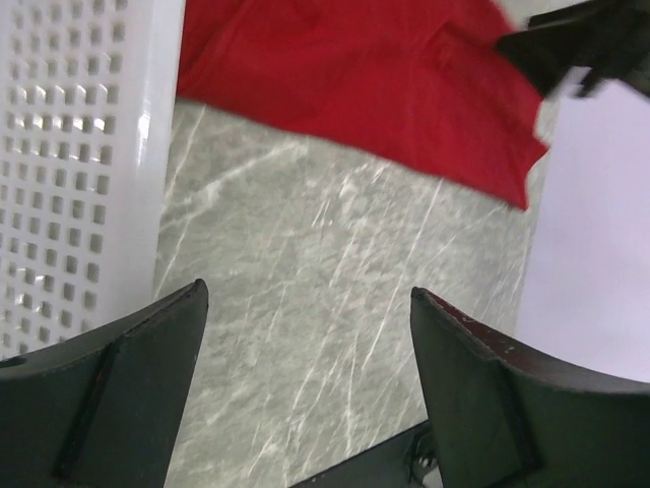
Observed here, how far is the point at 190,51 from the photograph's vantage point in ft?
0.761

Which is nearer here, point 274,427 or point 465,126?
point 274,427

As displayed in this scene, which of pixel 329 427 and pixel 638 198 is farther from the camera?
pixel 638 198

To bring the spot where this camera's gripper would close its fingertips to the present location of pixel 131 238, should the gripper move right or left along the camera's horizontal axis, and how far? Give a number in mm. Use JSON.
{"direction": "left", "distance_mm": 58}

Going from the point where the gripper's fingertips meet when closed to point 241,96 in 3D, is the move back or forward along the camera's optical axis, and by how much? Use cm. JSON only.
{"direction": "forward", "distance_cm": 11.1}

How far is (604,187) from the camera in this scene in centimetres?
72.4

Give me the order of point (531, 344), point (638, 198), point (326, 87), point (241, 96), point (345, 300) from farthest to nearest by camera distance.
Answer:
point (531, 344), point (638, 198), point (345, 300), point (326, 87), point (241, 96)

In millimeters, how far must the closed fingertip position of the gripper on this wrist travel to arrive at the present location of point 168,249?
140

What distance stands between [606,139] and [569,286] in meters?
0.280

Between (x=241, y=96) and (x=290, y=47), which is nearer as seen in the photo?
(x=241, y=96)

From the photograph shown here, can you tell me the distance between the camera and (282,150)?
11.96 inches

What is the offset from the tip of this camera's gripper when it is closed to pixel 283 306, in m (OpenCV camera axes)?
(-0.027, 0.032, 0.183)

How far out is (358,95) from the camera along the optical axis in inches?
13.15

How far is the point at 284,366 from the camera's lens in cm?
34.5

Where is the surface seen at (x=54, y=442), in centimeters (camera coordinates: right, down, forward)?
(-4.6, 3.3, 6.6)

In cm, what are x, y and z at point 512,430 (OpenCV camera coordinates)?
(3.3, 3.2, 6.8)

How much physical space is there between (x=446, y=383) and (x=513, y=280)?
0.706 m

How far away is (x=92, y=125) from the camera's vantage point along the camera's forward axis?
0.139 m

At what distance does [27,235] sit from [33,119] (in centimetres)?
4.7

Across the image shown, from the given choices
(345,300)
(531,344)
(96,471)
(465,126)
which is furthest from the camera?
(531,344)

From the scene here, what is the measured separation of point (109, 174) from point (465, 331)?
12.4 cm

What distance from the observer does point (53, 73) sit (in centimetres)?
15.4

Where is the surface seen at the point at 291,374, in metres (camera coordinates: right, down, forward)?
(-0.028, 0.114, 0.353)

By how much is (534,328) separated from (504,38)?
61.1cm

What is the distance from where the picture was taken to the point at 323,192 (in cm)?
34.2

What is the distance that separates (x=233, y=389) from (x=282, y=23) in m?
0.271

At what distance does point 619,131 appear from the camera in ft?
2.360
